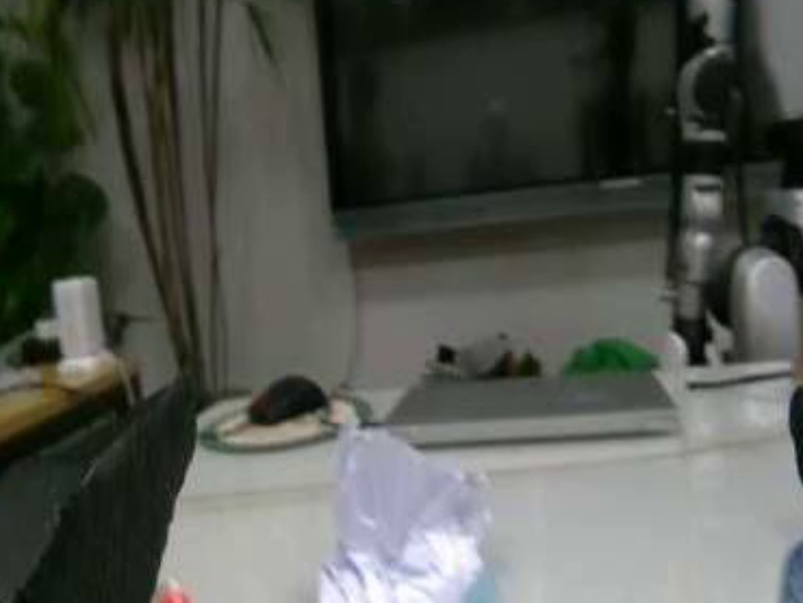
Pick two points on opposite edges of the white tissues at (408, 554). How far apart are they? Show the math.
Actual span ≈ 9.6 cm
Edge pixels: (335, 543), (481, 565)
Span in the image = √((481 - 335)² + (565 - 543)²) = 148 px
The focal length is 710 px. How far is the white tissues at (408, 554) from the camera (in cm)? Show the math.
Distance from the camera = focal length × actual span / span in the image = 710 × 9.6 / 148 = 46.1 cm
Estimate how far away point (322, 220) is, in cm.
262.4
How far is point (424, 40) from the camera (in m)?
2.340
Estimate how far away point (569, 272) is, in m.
2.532
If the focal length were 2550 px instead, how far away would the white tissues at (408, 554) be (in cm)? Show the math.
Distance from the camera = focal length × actual span / span in the image = 2550 × 9.6 / 148 = 165.4 cm
